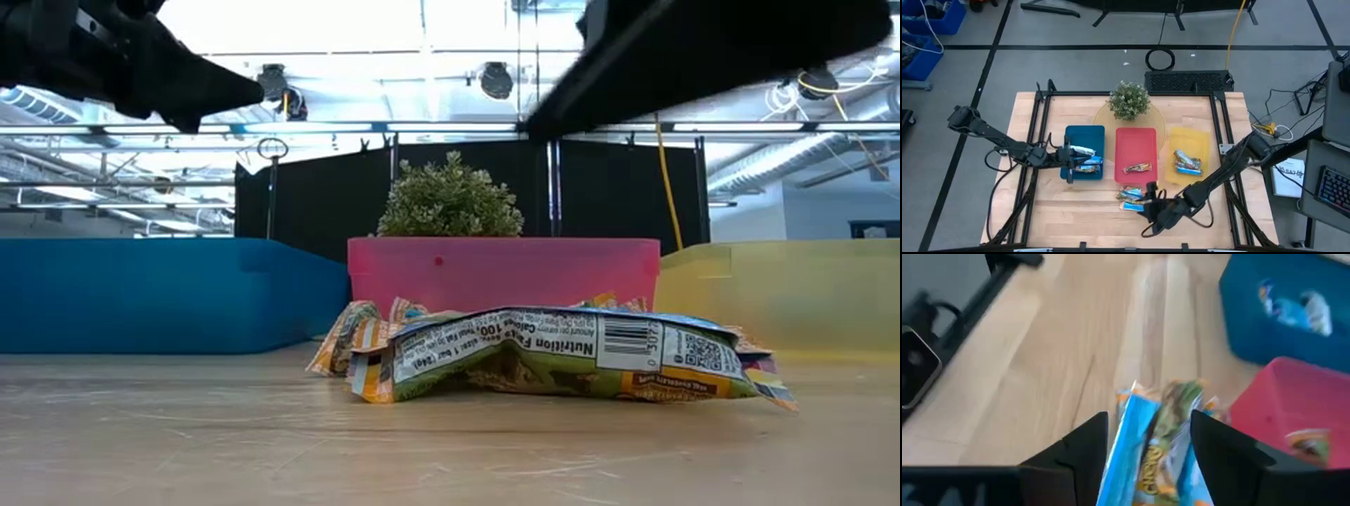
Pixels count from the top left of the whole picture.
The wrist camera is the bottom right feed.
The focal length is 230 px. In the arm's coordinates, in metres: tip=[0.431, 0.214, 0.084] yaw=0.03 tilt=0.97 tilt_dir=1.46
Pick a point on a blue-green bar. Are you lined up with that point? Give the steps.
Blue-green bar: at (1157, 443)
Going straight down, the gripper lands at: (1124, 455)
Offset right in the picture ≈ 0.026 m
Offset up in the picture ≈ 0.012 m
Picture right, in the arm's axes = (cos(yaw), sin(yaw)) = (cos(0.03), sin(0.03)) = (1.000, 0.030)
Picture up, in the arm's axes = (-sin(yaw), cos(yaw)) = (-0.030, 1.000)
Move = offset right × picture right + offset up × picture up = 0.026 × (1.000, 0.030) + 0.012 × (-0.030, 1.000) = (0.026, 0.013) m
Goal = tip + move = (0.431, 0.214) + (0.026, 0.013) = (0.457, 0.227) m
Distance to move = √(0.026² + 0.013²) = 0.029 m
Lined up (within 0.02 m)? 0.029 ≥ 0.02, so no
